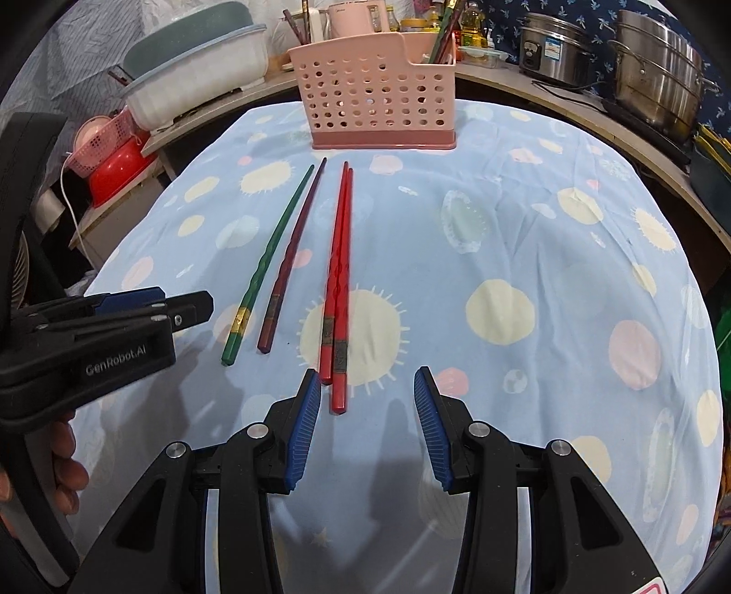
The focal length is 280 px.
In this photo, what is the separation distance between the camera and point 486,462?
0.205ft

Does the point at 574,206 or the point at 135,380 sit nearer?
the point at 135,380

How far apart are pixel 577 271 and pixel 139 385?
33.3cm

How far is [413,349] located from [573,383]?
0.098m

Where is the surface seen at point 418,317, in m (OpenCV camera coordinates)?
(0.030, 0.006, 0.166)

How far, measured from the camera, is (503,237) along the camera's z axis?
0.193 meters

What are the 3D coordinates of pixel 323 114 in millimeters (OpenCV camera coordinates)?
(-53, -235, 284)

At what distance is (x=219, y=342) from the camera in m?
0.171

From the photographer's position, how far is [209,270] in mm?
214

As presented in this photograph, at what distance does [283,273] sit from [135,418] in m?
0.158

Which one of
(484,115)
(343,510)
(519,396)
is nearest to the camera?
(343,510)

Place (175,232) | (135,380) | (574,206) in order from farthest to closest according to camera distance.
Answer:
(175,232) → (574,206) → (135,380)

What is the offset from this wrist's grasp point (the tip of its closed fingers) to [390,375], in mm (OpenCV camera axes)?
(11, 0, 19)

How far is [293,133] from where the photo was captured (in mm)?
364

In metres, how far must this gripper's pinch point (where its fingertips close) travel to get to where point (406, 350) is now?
0.035

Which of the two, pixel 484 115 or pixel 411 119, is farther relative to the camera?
pixel 484 115

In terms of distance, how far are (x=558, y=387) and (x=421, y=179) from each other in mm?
211

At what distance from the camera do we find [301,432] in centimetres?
8.5

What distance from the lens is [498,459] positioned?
63mm

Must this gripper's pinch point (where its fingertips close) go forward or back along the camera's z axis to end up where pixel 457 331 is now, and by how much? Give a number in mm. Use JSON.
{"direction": "forward", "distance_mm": 28}

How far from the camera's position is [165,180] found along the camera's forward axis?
1.727 feet

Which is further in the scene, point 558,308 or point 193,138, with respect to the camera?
point 193,138

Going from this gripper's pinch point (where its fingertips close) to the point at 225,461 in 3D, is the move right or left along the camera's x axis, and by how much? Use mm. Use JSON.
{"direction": "left", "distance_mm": 40}

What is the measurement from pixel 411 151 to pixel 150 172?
2.133 feet

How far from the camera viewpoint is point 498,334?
0.151 meters

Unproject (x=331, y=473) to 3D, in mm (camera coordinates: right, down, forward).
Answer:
(-18, 81, 120)

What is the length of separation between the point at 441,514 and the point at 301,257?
188 millimetres
